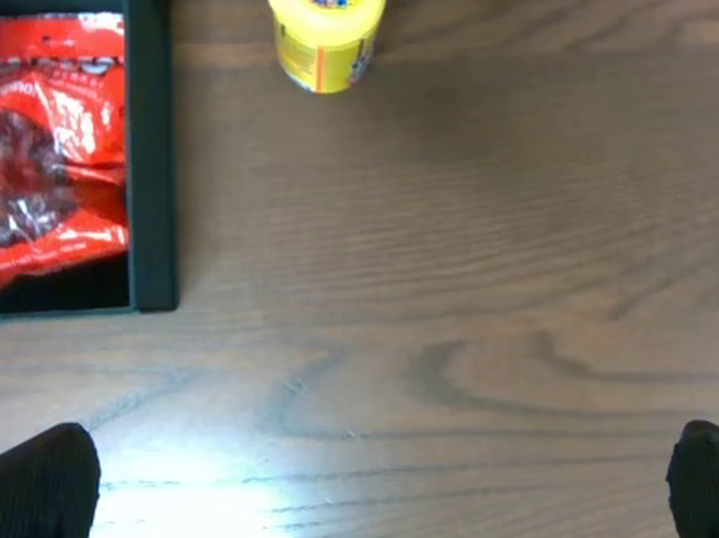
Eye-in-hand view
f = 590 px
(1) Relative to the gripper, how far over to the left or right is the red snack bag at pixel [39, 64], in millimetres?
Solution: 181 millimeters to the left
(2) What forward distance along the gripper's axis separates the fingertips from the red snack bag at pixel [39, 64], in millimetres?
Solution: 250 millimeters
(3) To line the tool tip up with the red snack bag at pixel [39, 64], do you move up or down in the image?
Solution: Up
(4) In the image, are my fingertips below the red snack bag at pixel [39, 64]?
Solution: Yes
